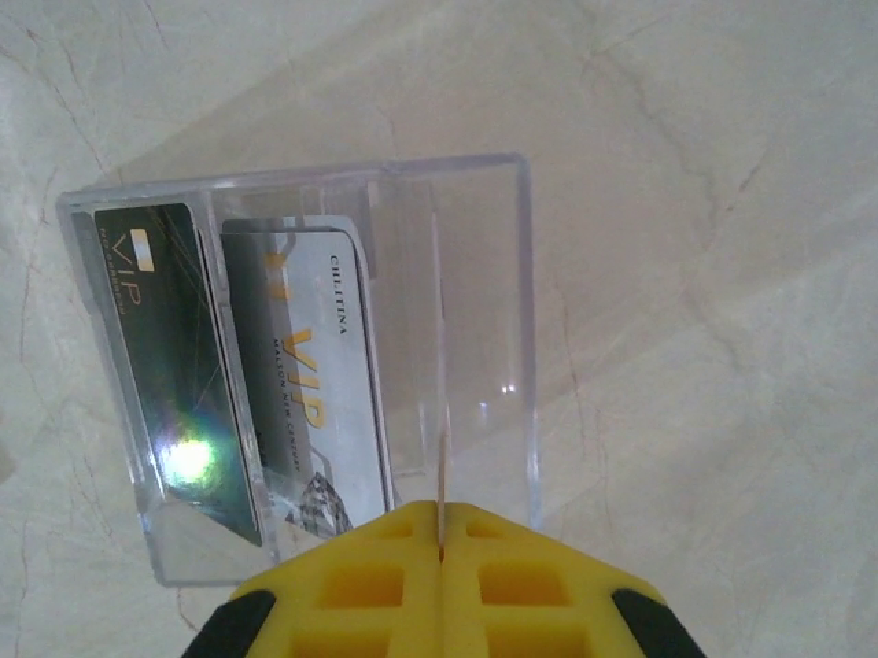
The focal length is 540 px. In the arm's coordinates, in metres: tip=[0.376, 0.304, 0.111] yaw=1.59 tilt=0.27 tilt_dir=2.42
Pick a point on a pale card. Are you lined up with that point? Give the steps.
Pale card: at (323, 372)
Going straight down, the gripper lands at: (388, 366)
Offset right in the image ≈ -0.020 m
Offset up in the image ≈ 0.015 m
Image right, in the arm's axes = (cos(yaw), sin(yaw)) = (cos(1.59), sin(1.59)) = (-0.019, 1.000)
Image up, in the arm's axes = (-sin(yaw), cos(yaw)) = (-1.000, -0.019)
Move = offset right × image right + offset up × image up = -0.020 × (-0.019, 1.000) + 0.015 × (-1.000, -0.019) = (-0.015, -0.020) m
Goal = tip + move = (0.376, 0.304) + (-0.015, -0.020) = (0.361, 0.284) m
Distance to move = √((-0.015)² + (-0.020)²) = 0.025 m
Lined up (within 0.02 m)? 0.025 ≥ 0.02, so no
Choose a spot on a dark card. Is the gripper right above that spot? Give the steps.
Dark card: at (172, 357)
Going straight down, the gripper lands at: (388, 366)
Offset right in the image ≈ -0.059 m
Offset up in the image ≈ 0.016 m
Image right, in the arm's axes = (cos(yaw), sin(yaw)) = (cos(1.59), sin(1.59)) = (-0.019, 1.000)
Image up, in the arm's axes = (-sin(yaw), cos(yaw)) = (-1.000, -0.019)
Move = offset right × image right + offset up × image up = -0.059 × (-0.019, 1.000) + 0.016 × (-1.000, -0.019) = (-0.015, -0.059) m
Goal = tip + move = (0.376, 0.304) + (-0.015, -0.059) = (0.361, 0.245) m
Distance to move = √((-0.015)² + (-0.059)²) = 0.061 m
Lined up (within 0.02 m)? 0.061 ≥ 0.02, so no
